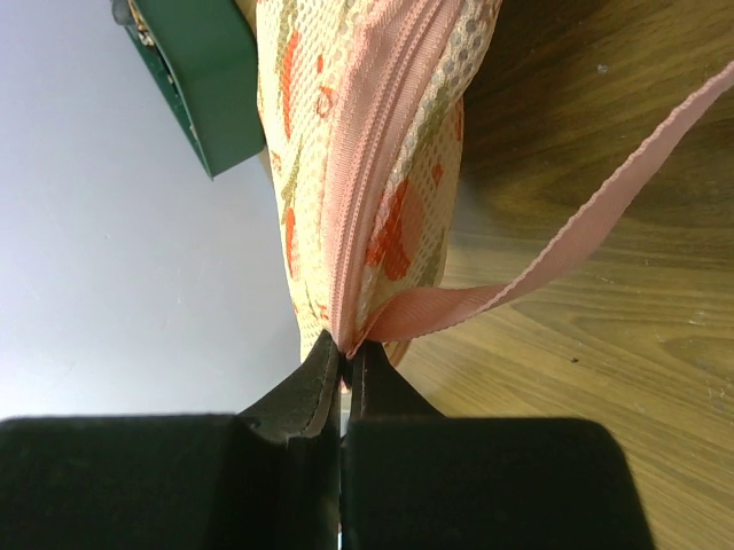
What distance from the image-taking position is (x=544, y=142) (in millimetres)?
175

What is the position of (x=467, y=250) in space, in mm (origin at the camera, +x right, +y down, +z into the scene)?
(58, -16, 269)

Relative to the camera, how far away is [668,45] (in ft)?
0.394

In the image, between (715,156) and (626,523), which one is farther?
(715,156)

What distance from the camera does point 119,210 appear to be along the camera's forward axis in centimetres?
66.3

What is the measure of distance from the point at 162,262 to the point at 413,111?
682 mm

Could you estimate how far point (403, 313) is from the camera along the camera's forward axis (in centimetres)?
13.1

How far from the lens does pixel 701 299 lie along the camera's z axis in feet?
0.487

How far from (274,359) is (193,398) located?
0.146 meters

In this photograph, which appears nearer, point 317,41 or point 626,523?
point 626,523

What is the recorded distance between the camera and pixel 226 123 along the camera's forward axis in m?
0.486

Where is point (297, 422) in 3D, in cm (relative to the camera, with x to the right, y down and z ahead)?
(-1.2, 2.4, 7.3)

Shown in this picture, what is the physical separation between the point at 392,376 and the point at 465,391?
314mm

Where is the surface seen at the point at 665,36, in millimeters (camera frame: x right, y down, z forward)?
(79, -65, 119)

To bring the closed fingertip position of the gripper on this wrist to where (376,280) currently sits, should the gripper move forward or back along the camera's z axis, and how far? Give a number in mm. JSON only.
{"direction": "back", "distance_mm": 32}

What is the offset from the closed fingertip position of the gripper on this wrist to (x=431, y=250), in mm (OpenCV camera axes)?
(27, -29, 5)

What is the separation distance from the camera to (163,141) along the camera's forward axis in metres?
0.672

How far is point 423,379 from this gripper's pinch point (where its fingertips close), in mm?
359

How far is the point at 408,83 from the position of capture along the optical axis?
0.096 metres

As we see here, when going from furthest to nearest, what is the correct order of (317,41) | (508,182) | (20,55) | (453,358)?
(20,55), (453,358), (508,182), (317,41)

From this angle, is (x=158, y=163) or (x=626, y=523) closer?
(x=626, y=523)

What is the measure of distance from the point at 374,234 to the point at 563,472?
81 millimetres

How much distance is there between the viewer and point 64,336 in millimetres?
659

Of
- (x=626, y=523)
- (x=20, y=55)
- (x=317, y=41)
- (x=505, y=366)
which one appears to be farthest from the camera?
(x=20, y=55)

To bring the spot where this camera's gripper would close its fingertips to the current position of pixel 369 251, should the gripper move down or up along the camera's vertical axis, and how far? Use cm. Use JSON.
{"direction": "up", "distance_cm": 2.6}

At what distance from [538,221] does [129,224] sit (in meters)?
0.643

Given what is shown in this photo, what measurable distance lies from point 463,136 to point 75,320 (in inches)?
26.31
